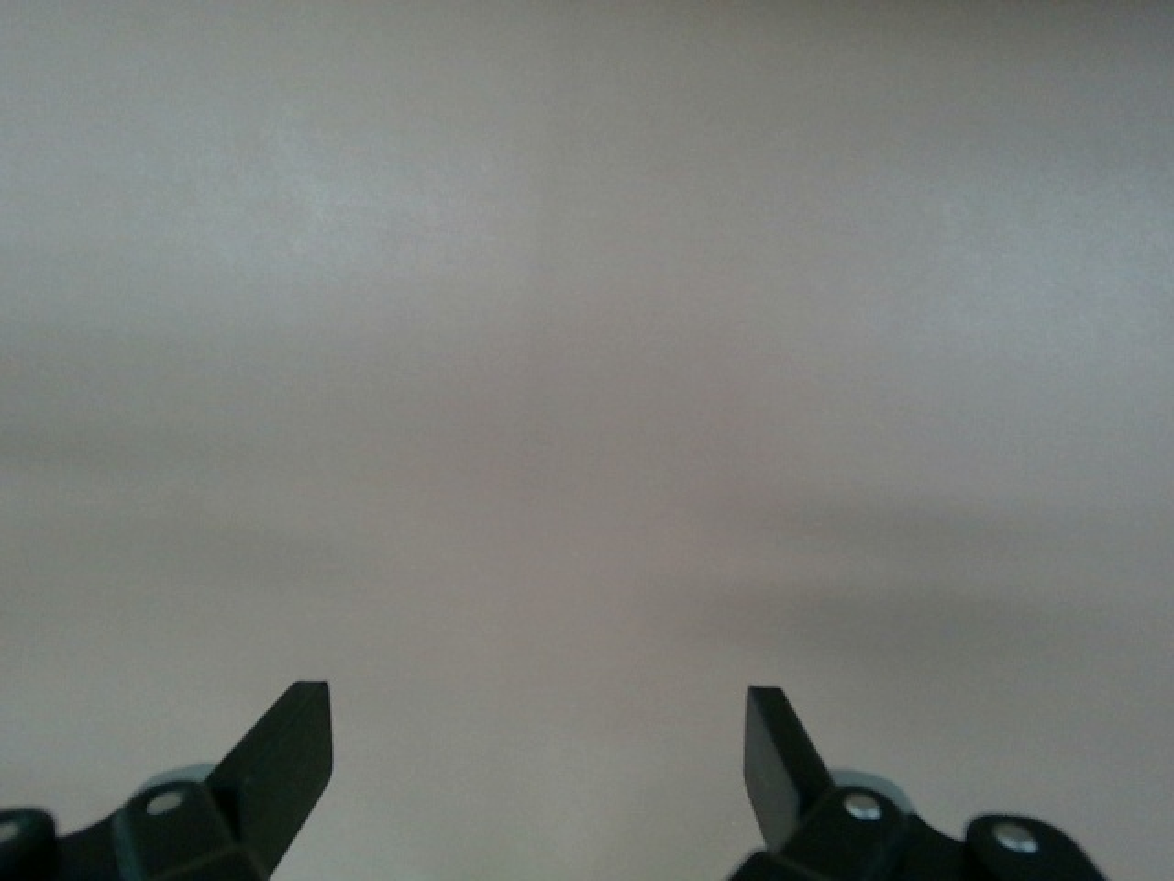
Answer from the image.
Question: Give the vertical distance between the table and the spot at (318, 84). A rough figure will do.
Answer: approx. 0 centimetres

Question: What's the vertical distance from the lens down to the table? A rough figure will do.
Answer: approx. 54 centimetres

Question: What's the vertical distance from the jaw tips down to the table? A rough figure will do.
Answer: approx. 39 centimetres

